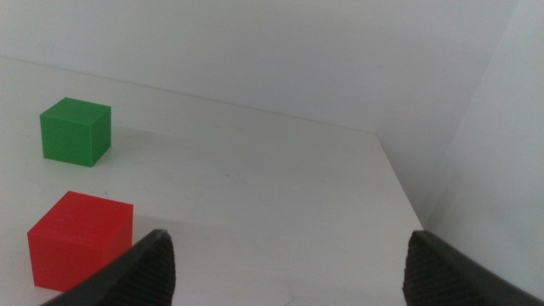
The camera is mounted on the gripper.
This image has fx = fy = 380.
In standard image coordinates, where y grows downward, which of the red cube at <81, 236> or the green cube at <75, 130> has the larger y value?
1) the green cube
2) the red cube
2
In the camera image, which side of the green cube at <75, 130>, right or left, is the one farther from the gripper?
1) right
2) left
2
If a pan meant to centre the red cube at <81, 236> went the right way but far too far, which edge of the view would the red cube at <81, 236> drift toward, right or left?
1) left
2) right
2
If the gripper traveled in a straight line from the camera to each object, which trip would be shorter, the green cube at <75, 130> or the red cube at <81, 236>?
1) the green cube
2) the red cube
2
